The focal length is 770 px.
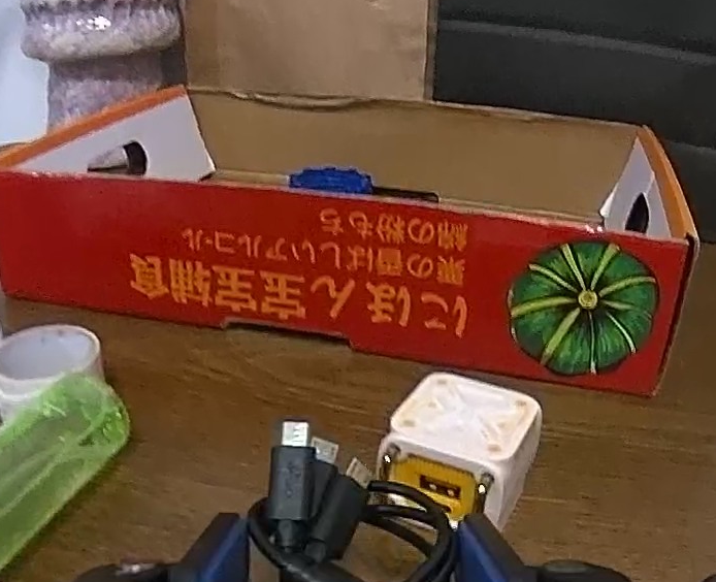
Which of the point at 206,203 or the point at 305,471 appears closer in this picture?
the point at 305,471

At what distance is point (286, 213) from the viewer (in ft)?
1.016

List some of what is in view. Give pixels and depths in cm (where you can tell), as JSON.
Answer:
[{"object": "coiled black cable", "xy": [293, 483]}, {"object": "green spray bottle", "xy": [21, 472], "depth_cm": 20.7}, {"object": "white cube charger", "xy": [460, 441], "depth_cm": 22.0}, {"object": "tape roll", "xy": [45, 362]}, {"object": "open red cardboard box", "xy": [329, 266], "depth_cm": 31.6}]

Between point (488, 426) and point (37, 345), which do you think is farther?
point (37, 345)

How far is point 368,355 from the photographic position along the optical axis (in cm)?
32.9

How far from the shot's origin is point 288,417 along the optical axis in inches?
11.24

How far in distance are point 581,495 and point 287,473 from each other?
0.133m

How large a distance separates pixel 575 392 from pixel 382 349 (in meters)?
0.084

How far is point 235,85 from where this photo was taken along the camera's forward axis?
0.594 metres

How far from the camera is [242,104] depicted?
0.538 metres

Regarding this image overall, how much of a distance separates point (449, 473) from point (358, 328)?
116 mm

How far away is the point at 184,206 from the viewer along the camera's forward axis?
1.052 ft

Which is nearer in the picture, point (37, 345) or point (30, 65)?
point (37, 345)

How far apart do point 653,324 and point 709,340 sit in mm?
90

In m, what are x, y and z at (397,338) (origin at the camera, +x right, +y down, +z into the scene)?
(0.017, 0.020, 0.323)

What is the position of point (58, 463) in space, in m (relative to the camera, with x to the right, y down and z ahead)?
(-0.092, 0.052, 0.219)

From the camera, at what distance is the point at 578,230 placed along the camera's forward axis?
0.919 feet

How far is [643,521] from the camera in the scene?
0.765ft
